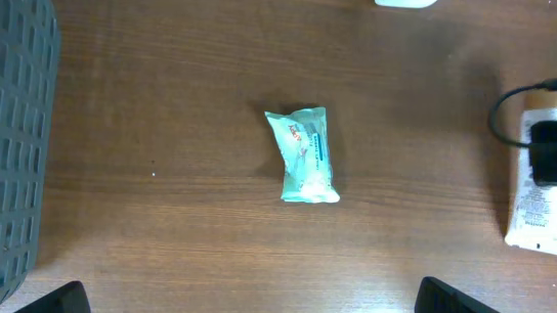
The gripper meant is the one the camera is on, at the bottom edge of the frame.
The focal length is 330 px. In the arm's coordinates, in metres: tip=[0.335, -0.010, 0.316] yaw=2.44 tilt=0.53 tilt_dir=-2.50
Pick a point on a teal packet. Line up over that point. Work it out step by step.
Teal packet: pixel (300, 128)
Going straight down, the gripper lands at: (219, 221)
Error right in the picture ≈ 0.093 m
Error up in the picture ≈ 0.114 m
Picture right, in the arm's axes = (cos(yaw), sin(yaw)) = (cos(2.44), sin(2.44)) = (-0.764, 0.645)
Picture up, in the arm's axes = (-sin(yaw), cos(yaw)) = (-0.645, -0.764)
Move = error right × picture right + error up × picture up = 0.093 × (-0.764, 0.645) + 0.114 × (-0.645, -0.764) = (-0.145, -0.027) m
Target = tip + move = (0.335, -0.010) + (-0.145, -0.027) = (0.190, -0.037) m
Length of the move = √((-0.145)² + (-0.027)²) = 0.147 m
Lined up already (within 0.02 m)? 0.147 ≥ 0.02, so no
